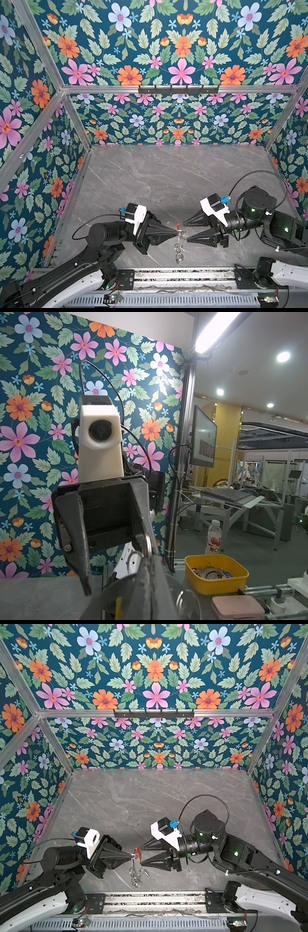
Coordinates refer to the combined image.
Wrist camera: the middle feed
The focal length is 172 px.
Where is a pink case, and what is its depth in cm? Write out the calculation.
Location: (238, 606)
Edges: (212, 607), (262, 607)
Size in the image = 262 - 212 = 50 px
Real size ~ 17.0 cm
Distance = focal length * real size / size in the image = 172 * 17.0 / 50 = 58.5 cm
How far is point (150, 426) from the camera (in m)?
0.757
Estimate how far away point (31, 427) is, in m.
0.650
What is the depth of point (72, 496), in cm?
16.6
